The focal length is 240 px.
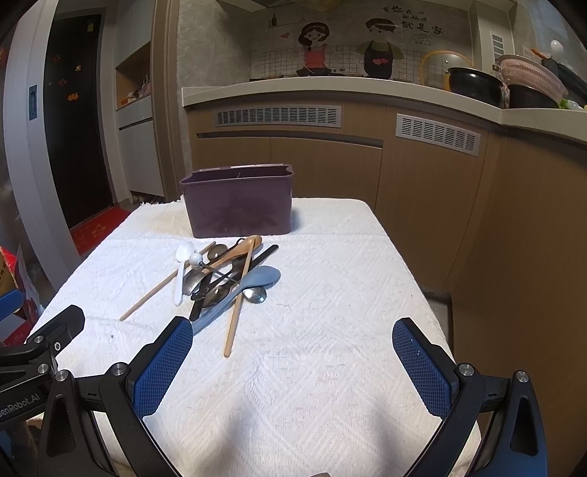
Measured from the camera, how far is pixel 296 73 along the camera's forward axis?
3.993ft

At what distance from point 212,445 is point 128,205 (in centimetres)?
246.9

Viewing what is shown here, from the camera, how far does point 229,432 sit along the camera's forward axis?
140 millimetres

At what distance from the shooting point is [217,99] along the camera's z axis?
885mm

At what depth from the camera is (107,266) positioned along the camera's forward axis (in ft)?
1.073

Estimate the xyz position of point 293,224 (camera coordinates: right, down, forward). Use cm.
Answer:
(0.0, -2.6, 44.4)

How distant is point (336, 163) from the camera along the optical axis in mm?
831

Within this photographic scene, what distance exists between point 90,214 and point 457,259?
286.4 cm

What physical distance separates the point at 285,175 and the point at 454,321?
83.0 cm

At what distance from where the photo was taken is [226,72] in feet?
3.755

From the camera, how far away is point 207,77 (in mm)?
1036

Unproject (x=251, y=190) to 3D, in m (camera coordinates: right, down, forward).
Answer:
(-0.065, -0.076, 0.364)

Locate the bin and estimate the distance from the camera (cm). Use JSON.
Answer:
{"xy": [239, 204], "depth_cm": 37.6}

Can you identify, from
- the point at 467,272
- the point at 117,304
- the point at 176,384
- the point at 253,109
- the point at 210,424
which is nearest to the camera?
the point at 210,424

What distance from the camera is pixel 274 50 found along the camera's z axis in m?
1.182

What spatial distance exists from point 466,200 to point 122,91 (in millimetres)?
2685

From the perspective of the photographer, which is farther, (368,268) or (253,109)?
(253,109)
